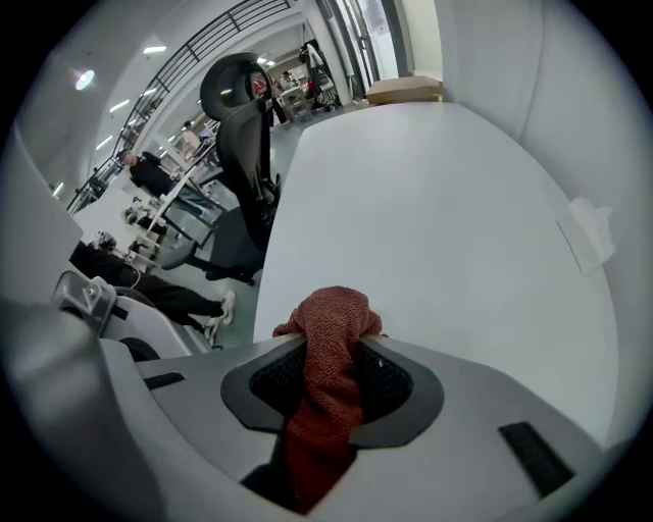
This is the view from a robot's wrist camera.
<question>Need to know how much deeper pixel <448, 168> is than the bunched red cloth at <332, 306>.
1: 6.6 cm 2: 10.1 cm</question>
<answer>2: 10.1 cm</answer>
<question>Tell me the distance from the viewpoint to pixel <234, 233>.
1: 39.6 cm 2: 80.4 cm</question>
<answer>2: 80.4 cm</answer>
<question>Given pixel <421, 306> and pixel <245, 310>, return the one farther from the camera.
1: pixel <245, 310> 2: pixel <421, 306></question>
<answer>1: pixel <245, 310></answer>
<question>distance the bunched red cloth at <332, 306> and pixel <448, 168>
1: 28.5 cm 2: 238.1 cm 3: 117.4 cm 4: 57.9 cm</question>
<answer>1: 28.5 cm</answer>
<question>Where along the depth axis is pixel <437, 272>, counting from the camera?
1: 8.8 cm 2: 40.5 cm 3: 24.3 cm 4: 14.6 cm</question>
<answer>4: 14.6 cm</answer>
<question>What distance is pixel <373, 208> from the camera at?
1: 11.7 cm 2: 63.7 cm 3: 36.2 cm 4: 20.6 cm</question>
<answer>4: 20.6 cm</answer>
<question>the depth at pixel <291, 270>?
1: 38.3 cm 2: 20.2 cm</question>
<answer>2: 20.2 cm</answer>
